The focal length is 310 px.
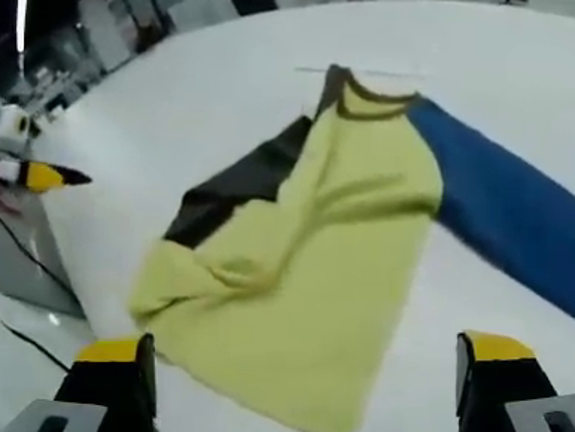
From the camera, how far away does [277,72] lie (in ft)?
2.056

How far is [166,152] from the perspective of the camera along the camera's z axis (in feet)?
1.750

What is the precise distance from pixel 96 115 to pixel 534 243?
1.319 metres

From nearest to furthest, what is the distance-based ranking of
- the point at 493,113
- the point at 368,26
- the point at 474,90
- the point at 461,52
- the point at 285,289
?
the point at 285,289 → the point at 493,113 → the point at 474,90 → the point at 461,52 → the point at 368,26

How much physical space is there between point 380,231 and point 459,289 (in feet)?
0.295

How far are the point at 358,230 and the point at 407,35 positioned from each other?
0.552 meters

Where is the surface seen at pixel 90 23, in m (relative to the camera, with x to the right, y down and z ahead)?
(-3.473, -3.231, 3.894)

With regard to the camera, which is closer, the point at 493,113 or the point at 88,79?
the point at 493,113

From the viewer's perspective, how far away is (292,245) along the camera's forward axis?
299mm

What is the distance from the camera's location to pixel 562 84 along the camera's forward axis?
324 mm

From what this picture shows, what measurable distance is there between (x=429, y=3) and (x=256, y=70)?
598 millimetres

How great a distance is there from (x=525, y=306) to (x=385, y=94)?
14.21 inches

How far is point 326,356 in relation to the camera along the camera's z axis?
217mm

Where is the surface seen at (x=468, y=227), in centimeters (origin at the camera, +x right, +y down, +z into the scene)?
(15.4, 1.1, 23.8)

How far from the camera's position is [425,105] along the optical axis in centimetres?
37.3

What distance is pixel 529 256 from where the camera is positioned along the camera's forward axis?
20.1 centimetres

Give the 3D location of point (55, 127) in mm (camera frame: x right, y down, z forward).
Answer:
(-1256, -452, 1317)

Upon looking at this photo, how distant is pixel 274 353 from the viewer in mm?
231

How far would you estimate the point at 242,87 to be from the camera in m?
0.630

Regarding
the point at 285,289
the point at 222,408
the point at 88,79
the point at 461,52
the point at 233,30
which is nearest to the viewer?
the point at 222,408

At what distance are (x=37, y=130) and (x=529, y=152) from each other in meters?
2.169

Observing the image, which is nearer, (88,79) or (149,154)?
(149,154)

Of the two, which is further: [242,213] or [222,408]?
[242,213]
